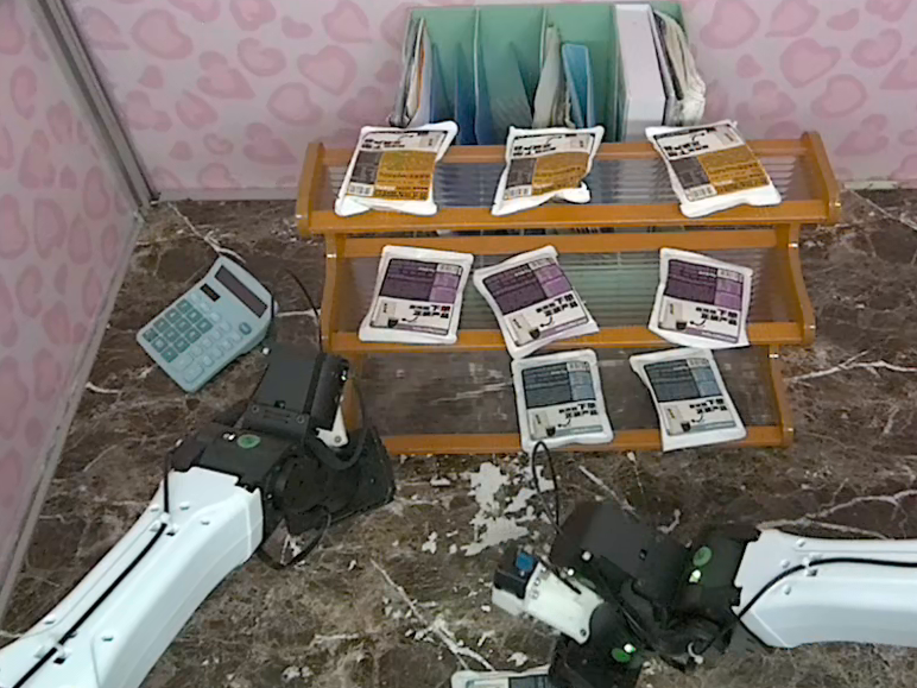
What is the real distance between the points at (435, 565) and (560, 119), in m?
0.49
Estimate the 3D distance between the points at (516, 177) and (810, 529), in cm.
48.3
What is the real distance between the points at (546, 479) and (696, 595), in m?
0.36
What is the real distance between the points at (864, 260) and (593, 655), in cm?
66.5
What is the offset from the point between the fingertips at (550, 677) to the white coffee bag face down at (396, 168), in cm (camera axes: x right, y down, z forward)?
-14.2, -46.8, 0.5
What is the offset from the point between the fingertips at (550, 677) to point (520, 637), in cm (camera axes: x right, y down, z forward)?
-2.7, -1.9, 4.4
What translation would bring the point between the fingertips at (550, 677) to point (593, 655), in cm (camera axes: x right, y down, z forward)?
3.3, -5.7, -8.3
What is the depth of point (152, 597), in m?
0.49
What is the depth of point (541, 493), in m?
0.95
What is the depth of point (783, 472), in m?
0.97
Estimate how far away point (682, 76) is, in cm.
98.0
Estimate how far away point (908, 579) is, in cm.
51.0
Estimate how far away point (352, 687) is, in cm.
83.1
